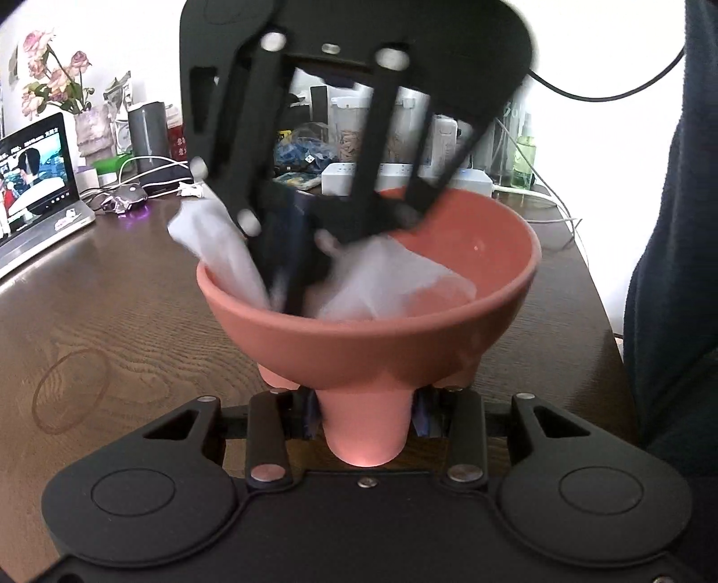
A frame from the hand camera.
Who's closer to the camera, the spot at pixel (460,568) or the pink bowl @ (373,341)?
the spot at pixel (460,568)

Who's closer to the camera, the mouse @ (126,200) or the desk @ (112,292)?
the desk

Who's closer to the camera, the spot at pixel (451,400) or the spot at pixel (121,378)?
the spot at pixel (451,400)

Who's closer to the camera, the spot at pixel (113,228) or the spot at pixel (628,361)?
the spot at pixel (628,361)

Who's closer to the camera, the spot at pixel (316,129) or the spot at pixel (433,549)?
the spot at pixel (433,549)

